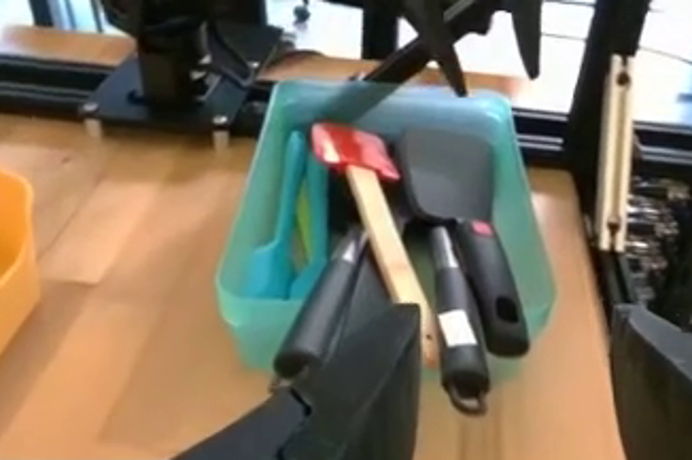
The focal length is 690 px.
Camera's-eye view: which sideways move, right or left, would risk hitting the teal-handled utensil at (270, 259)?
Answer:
left
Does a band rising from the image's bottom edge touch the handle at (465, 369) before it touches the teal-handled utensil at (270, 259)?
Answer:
yes
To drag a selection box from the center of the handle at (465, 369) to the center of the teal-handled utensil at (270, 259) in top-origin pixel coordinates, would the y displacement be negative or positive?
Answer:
negative
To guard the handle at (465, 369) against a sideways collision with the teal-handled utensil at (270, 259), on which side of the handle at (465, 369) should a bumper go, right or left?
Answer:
left
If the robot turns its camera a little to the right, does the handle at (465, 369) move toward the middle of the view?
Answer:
yes
